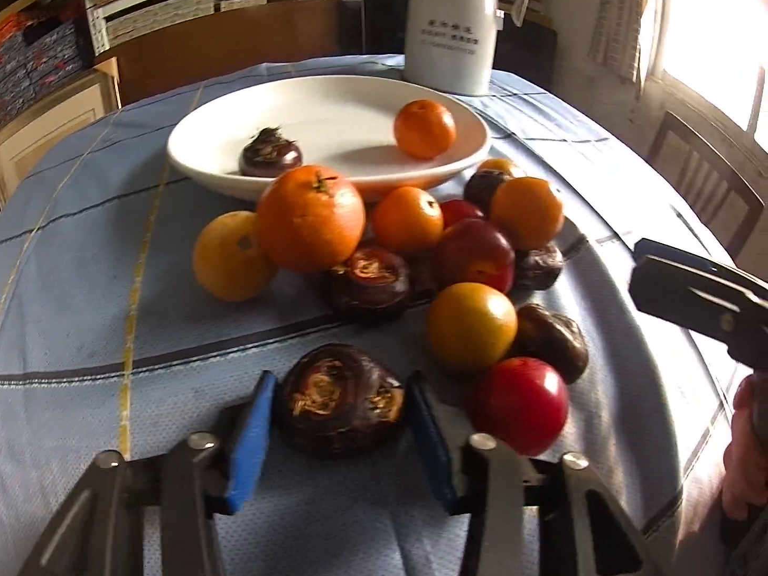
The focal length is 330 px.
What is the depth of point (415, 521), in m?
0.09
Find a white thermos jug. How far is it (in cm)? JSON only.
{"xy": [458, 38], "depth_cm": 31.7}
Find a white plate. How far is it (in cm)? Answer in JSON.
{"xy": [340, 120], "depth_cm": 27.7}
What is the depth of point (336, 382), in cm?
10.8
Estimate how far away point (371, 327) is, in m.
0.15
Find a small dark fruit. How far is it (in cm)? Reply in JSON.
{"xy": [340, 403], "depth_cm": 10.3}
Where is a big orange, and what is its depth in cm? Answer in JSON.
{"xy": [311, 215], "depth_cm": 11.6}
